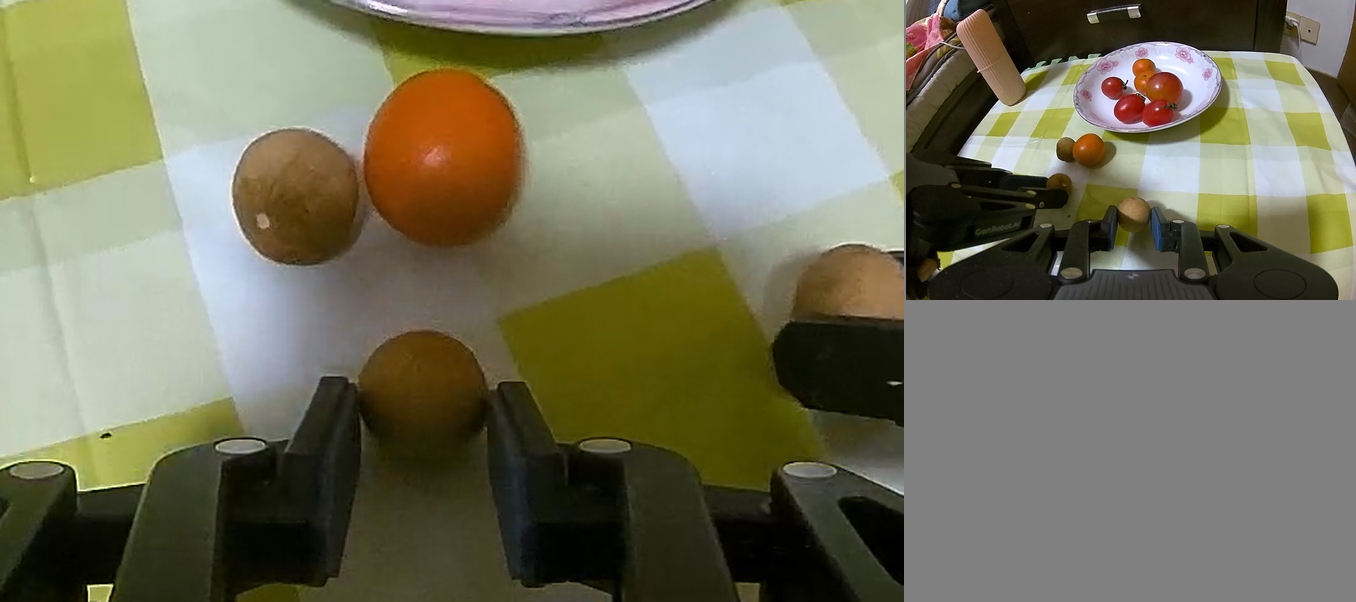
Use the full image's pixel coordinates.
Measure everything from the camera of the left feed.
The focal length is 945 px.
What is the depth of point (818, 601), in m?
0.08
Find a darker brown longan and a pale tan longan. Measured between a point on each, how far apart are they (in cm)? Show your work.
Darker brown longan: at (421, 391), depth ≈ 15.3 cm
Pale tan longan: at (853, 282), depth ≈ 16.5 cm
Difference across the image ≈ 8.3 cm
Depth difference = 16.5 − 15.3 = 1.2 cm
Distance = √(difference across the image² + depth difference²) = √(8.3² + 1.2²) = 8.4 cm
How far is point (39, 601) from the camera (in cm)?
7.9
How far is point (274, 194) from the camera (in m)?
0.18
